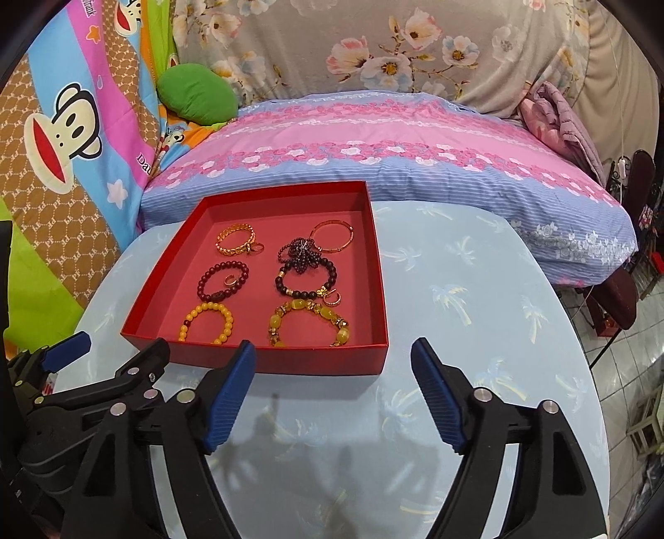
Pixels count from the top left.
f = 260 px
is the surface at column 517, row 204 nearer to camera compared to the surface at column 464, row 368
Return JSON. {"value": false}
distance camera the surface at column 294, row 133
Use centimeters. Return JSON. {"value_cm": 55.3}
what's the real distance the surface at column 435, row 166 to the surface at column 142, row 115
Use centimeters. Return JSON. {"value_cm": 71.0}
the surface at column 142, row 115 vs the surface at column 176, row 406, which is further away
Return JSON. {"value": "surface at column 142, row 115"}
